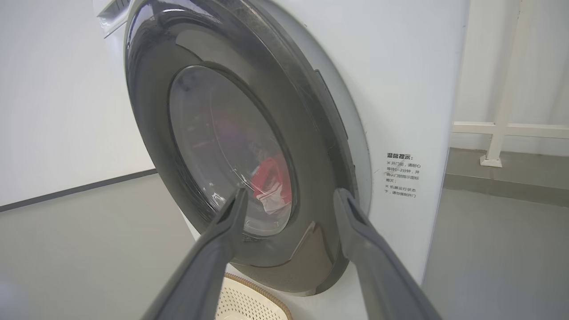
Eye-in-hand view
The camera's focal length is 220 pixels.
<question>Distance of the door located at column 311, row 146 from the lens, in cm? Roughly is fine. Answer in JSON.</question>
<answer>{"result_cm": 19}</answer>
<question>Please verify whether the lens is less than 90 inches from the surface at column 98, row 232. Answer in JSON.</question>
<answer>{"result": true}</answer>
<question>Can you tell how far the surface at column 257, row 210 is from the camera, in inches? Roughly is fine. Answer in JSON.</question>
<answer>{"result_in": 16}</answer>
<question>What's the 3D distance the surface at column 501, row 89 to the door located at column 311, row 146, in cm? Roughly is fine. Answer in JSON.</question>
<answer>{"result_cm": 89}</answer>
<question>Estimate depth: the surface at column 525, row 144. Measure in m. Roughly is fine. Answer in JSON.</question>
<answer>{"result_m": 0.76}</answer>
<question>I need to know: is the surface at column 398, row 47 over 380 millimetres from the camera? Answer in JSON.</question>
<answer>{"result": false}</answer>
